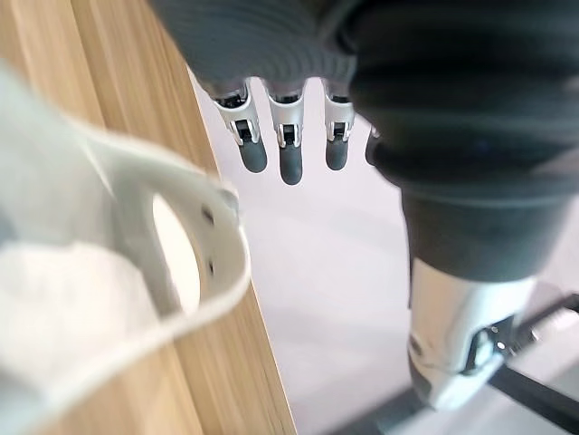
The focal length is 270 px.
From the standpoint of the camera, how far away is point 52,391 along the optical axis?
79 mm

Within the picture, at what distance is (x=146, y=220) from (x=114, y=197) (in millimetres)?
17

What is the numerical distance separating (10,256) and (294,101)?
113 millimetres

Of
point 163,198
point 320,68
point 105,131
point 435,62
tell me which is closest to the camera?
point 435,62

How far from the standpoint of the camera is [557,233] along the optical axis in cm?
5.1

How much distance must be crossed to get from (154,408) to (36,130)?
14.0 centimetres

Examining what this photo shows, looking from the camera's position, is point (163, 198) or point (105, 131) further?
point (105, 131)

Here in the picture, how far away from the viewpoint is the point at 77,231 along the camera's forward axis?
0.098 metres

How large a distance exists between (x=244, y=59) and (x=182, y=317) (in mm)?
125

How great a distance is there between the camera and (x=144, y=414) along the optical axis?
125mm

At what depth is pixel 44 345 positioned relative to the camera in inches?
3.42

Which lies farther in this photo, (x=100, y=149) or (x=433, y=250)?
(x=100, y=149)

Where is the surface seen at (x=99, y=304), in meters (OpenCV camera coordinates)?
(-0.071, 0.028, 0.098)

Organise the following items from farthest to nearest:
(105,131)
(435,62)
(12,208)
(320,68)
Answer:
1. (105,131)
2. (12,208)
3. (320,68)
4. (435,62)

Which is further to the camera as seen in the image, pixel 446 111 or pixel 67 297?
pixel 67 297

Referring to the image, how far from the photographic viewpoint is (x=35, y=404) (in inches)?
2.83

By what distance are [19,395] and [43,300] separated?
3.5cm

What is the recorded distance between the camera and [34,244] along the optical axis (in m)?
0.100

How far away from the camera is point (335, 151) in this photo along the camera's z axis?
15.0 centimetres

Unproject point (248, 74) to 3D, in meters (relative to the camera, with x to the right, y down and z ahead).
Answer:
(-0.015, -0.045, 0.082)

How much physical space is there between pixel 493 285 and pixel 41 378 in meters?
0.122

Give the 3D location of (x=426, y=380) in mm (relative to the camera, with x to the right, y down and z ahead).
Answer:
(41, 49, 87)

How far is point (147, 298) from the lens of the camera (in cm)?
12.4
